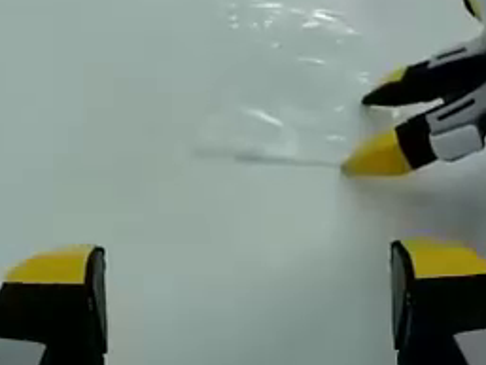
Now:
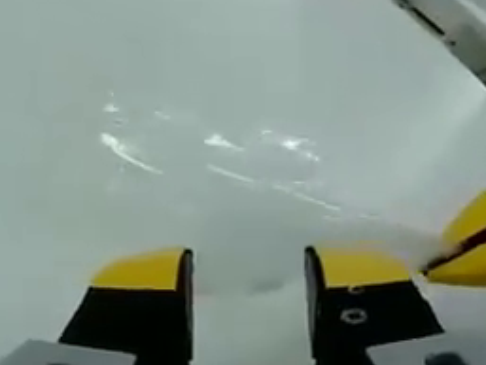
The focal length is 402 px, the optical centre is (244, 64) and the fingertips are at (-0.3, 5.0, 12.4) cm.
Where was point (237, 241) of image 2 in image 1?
[314, 205]
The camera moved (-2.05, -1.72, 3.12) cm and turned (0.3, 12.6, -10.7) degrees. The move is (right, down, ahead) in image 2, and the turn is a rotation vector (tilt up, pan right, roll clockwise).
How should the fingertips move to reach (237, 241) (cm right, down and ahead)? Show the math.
Same point in image 1: (314, 205)
Lens distortion: too large to triangulate
Estimated depth ≈ 22.6 cm
Right of the camera ≈ -0.5 cm
Down from the camera ≈ 10.6 cm
Offset = (right, down, depth) - fingertips = (-0.5, 10.6, 22.6) - (-0.3, 5.0, 12.4) = (-0.2, 5.6, 10.2) cm
Would closing now pinch that exact spot? no
